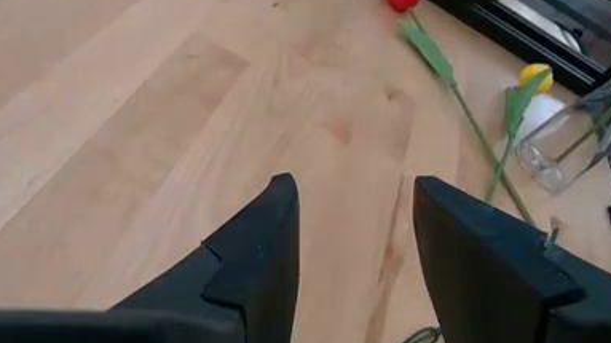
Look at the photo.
**Question:** To check whether a tray fits between them, you run a ruler from the vase at pixel (586, 133) toward the green stem at pixel (477, 128). Which way in the picture does it point, left or right?
**Answer:** left

**Question:** Consider two statements: the green stem at pixel (477, 128) is to the right of the vase at pixel (586, 133), and the green stem at pixel (477, 128) is to the left of the vase at pixel (586, 133). Which statement fails, the first claim or the second claim?
**Answer:** the first claim

